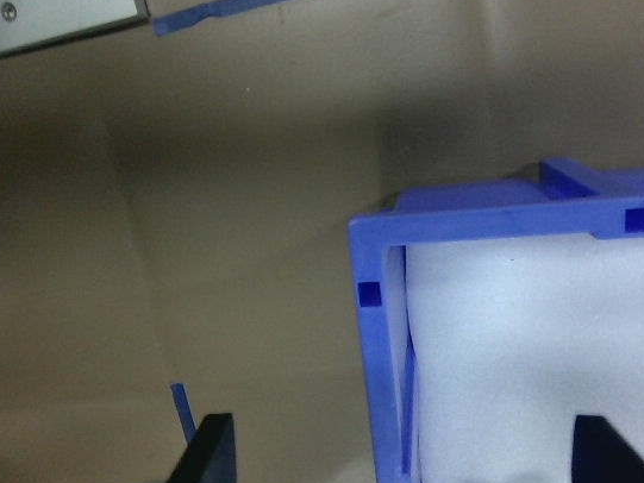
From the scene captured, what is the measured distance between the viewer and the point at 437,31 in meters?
0.305

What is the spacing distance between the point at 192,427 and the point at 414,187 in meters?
0.231

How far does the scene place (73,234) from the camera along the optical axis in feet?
1.227

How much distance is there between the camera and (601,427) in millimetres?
126

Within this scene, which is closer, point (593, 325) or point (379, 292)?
point (379, 292)

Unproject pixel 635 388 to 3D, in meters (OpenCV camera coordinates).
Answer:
(0.183, 0.086, 0.313)

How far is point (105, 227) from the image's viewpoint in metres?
0.368

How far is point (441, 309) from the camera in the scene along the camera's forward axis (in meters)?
0.329

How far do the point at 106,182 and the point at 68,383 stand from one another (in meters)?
0.153

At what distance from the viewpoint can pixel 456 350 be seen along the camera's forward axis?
0.332 metres

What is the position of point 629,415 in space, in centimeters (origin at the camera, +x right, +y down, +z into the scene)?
(18.3, 10.4, 31.8)

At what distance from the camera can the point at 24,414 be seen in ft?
1.368

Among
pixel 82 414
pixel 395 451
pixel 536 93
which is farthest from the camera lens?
pixel 82 414

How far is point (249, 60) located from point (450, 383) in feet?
0.756

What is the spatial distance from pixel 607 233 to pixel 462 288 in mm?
144

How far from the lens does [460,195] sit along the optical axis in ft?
0.947

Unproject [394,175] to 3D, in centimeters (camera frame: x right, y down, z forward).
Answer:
(4.3, -3.9, 32.7)

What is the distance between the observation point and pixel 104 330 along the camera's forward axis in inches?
15.24

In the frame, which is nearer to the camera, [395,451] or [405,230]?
[405,230]

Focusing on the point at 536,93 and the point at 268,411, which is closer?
the point at 536,93

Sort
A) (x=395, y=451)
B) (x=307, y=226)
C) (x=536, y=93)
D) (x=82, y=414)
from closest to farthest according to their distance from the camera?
1. (x=395, y=451)
2. (x=536, y=93)
3. (x=307, y=226)
4. (x=82, y=414)

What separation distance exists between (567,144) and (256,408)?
0.857 ft

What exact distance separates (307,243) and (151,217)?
0.103 meters
